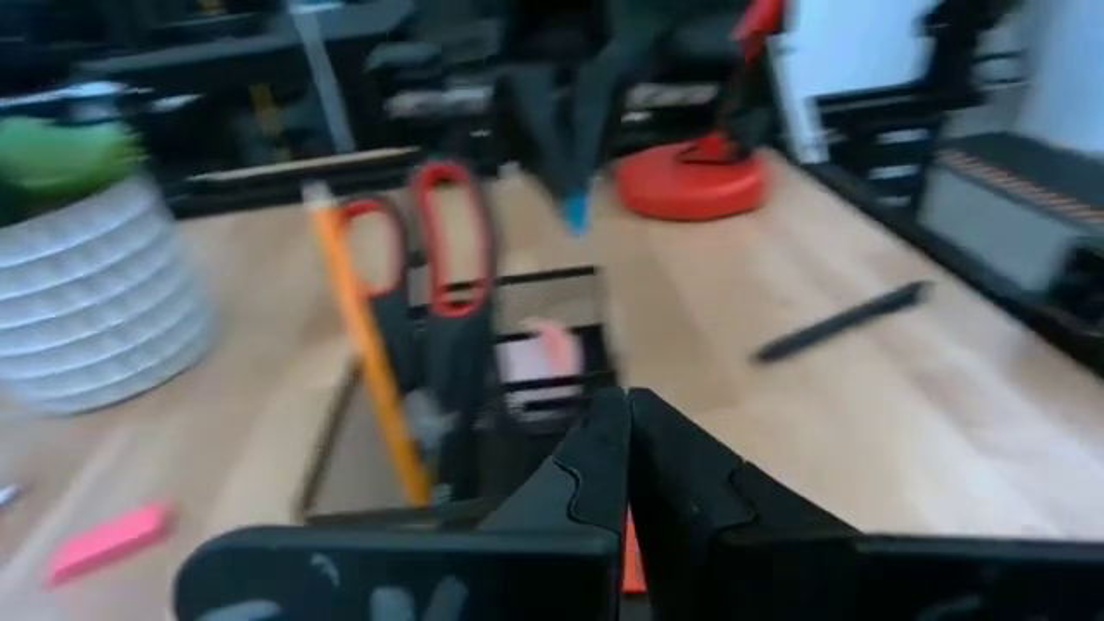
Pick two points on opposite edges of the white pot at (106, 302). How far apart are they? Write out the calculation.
Physical size ~ 12.3 cm
Edges: (52, 213), (126, 397)
Size in the image = sqrt((126 - 52)**2 + (397 - 213)**2) = 198 px
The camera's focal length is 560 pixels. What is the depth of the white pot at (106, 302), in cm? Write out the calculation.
Distance from the camera = focal length * physical size / size in the image = 560 * 12.3 / 198 = 34.8 cm
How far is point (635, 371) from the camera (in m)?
0.342
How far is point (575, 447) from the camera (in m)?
0.077
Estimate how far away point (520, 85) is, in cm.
26.9
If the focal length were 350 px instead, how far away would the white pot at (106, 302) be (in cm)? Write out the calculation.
Distance from the camera = focal length * physical size / size in the image = 350 * 12.3 / 198 = 21.7 cm
